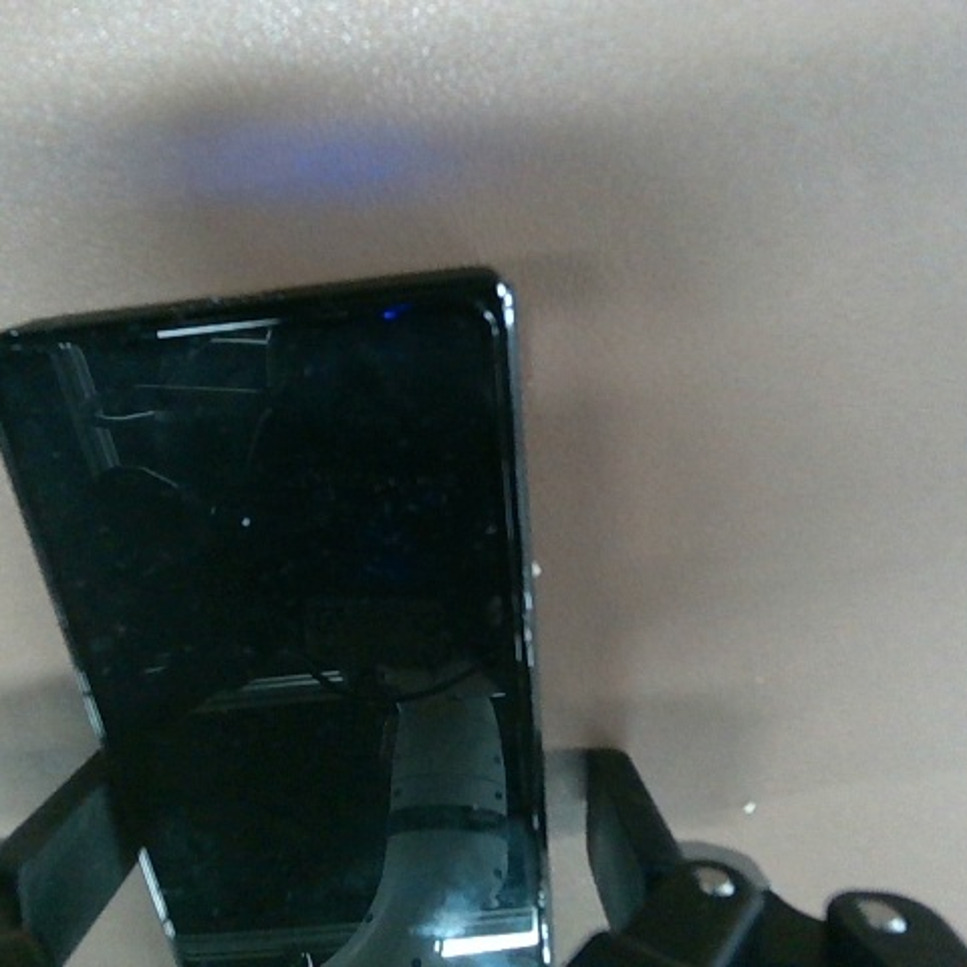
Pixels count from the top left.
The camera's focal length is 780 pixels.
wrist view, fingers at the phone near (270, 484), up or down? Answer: up
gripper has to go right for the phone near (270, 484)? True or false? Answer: false
